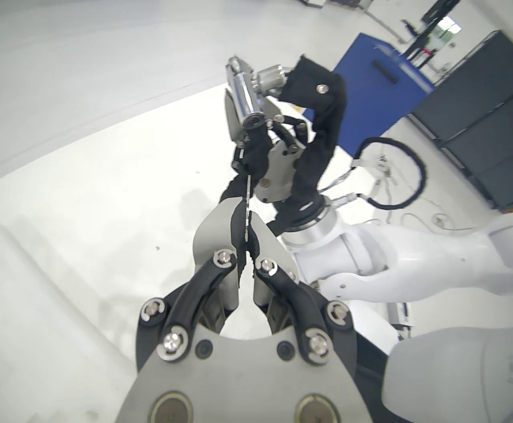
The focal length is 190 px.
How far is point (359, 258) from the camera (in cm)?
22.8
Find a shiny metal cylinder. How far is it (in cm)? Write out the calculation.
Position in the image: (248, 109)
Opposite edges: (234, 56), (254, 128)
Apparent size = √((254 - 234)² + (128 - 56)²) = 75 px
Physical size ≈ 5.5 cm
Depth = focal length · physical size / apparent size = 190 · 5.5 / 75 = 13.9 cm
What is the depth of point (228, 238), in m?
0.10
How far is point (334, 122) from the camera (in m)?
0.14
